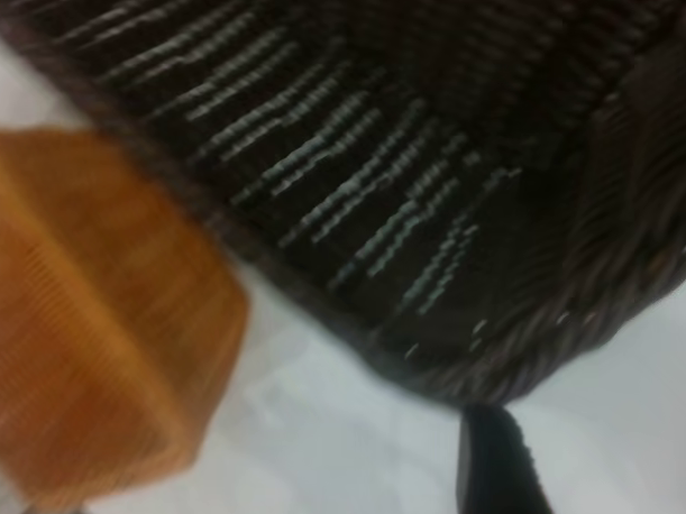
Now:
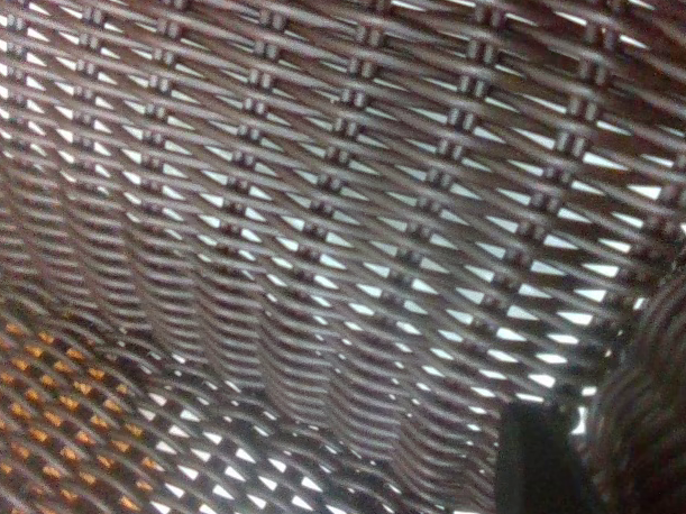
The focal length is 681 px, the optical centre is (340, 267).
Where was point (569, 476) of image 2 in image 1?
on the gripper
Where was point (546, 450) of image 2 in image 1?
on the gripper
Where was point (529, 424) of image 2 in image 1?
on the gripper
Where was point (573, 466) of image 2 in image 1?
on the gripper
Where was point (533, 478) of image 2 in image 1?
on the gripper
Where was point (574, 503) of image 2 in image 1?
on the gripper
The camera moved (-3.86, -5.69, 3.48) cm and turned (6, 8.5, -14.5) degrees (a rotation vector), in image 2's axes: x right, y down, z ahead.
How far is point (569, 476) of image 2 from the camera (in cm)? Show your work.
Match in image 1: it moves with the camera, so can't triangulate
Depth by eye ≈ 9.7 cm
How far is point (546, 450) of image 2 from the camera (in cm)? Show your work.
Match in image 1: it moves with the camera, so can't triangulate
Depth by eye ≈ 10.4 cm
